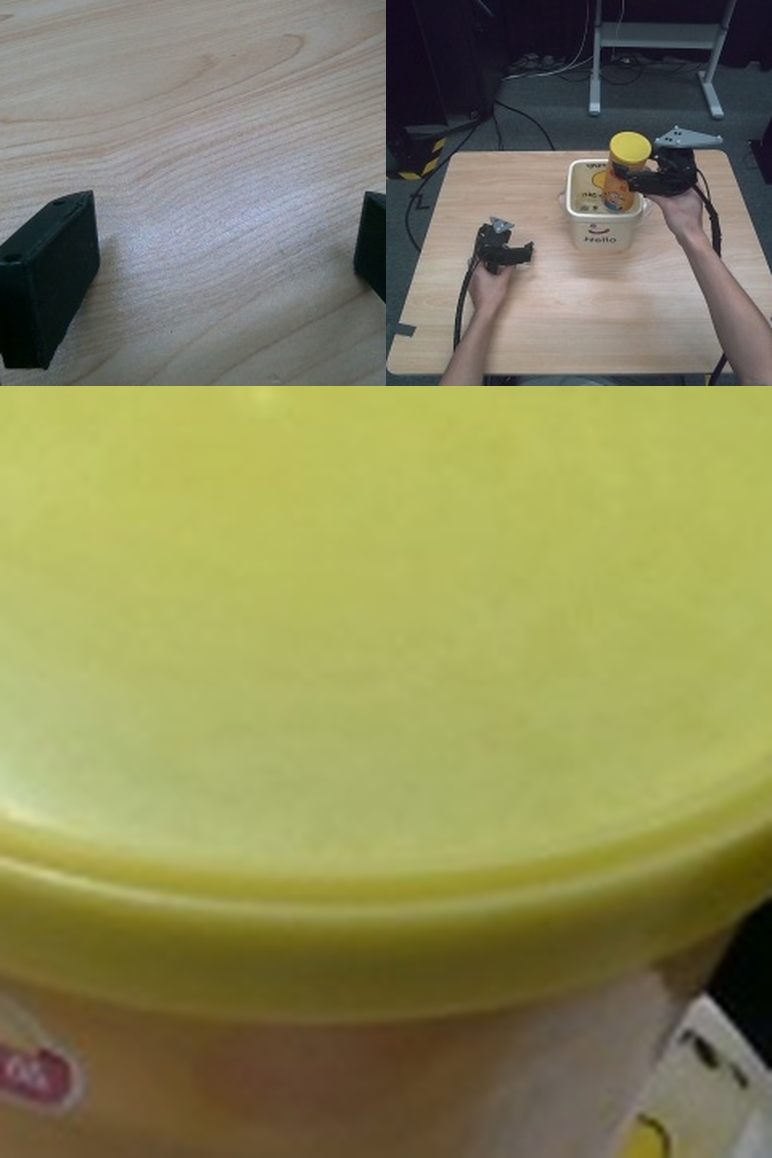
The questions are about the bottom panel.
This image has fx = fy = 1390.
Input: Can you measure the point at x=187, y=662 to the lid at x=276, y=555?
Output: About 0.4 inches.
Input: is the point at x=418, y=389 further away than 2 inches from cam
(Y/N)
Output: Y.
Input: Estimate the camera's range to the point at x=444, y=440.
Output: About 3.1 inches.
Input: The lid at x=276, y=555 is how far from the camera?
Output: About 2.7 inches.
